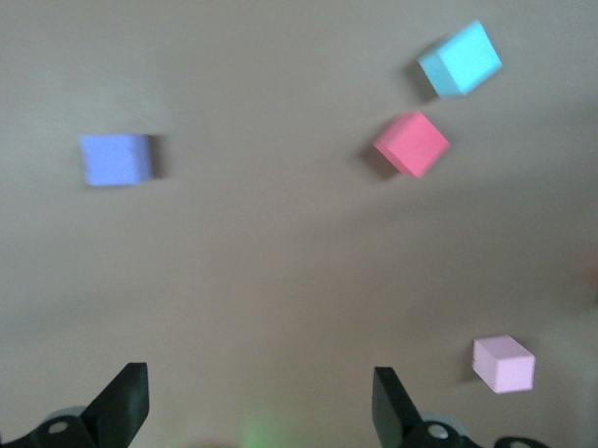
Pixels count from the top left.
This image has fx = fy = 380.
**Question:** Suppose the image is mirrored across its vertical midline. Is the purple block @ [116, 158] then right or left of centre?
**Answer:** right

**Question:** Of right or left, which half of the picture contains the purple block @ [116, 158]?
**Answer:** left

